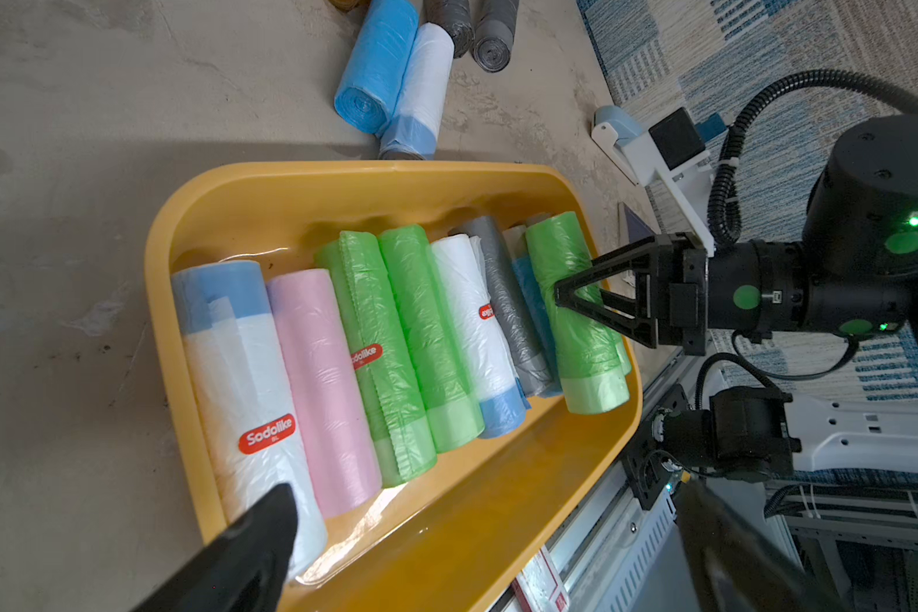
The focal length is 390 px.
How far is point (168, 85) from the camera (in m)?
0.244
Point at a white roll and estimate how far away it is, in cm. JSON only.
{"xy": [234, 360], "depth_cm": 18.9}
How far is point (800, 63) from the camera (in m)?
0.580
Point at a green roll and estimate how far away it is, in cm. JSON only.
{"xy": [390, 398], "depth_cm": 24.1}
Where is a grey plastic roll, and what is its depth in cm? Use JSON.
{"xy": [495, 32], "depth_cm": 44.5}
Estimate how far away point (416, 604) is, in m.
0.214
